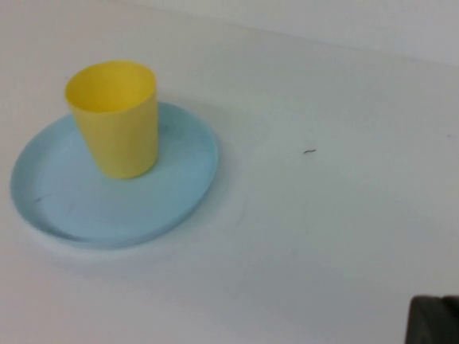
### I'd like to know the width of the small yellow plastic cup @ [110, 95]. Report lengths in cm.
about 6.7cm

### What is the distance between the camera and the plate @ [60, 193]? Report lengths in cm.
about 44.7cm

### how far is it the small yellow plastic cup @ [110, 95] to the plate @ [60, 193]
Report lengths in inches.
about 4.0in

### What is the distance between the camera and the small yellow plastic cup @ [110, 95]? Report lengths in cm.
about 43.9cm

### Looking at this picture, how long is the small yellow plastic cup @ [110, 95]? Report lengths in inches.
about 4.1in

